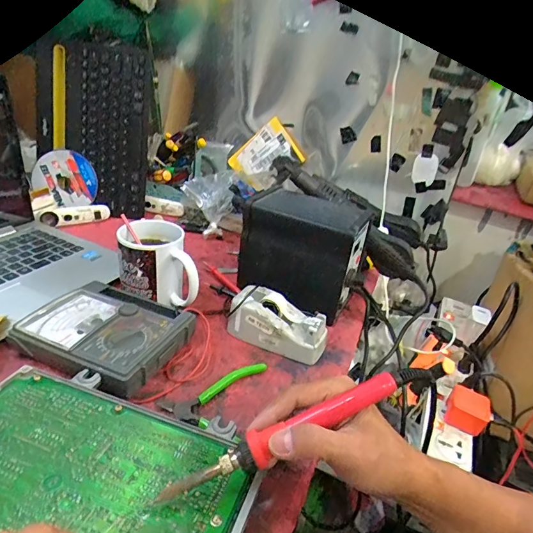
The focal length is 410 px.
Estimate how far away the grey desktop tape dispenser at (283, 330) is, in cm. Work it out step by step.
Edge pixels: (230, 304), (326, 344)
Physical size ≈ 12.6 cm
Apparent size = sqrt((326 - 230)^2 + (344 - 304)^2) = 104 px
Distance from the camera = focal length * physical size / apparent size = 410 * 12.6 / 104 = 49.7 cm
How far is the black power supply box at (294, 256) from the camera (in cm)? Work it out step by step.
Edge pixels: (240, 236), (361, 269)
Physical size ≈ 17.9 cm
Apparent size = sqrt((361 - 240)^2 + (269 - 236)^2) = 125 px
Distance from the camera = focal length * physical size / apparent size = 410 * 17.9 / 125 = 58.7 cm
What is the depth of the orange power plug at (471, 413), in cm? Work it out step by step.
Edge pixels: (447, 400), (490, 421)
Physical size ≈ 6.6 cm
Apparent size = sqrt((490 - 447)^2 + (421 - 400)^2) = 48 px
Distance from the camera = focal length * physical size / apparent size = 410 * 6.6 / 48 = 56.4 cm
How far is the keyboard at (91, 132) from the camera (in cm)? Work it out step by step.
Edge pixels: (113, 40), (113, 216)
Physical size ≈ 32.0 cm
Apparent size = 216 - 40 = 176 px
Distance from the camera = focal length * physical size / apparent size = 410 * 32.0 / 176 = 74.5 cm
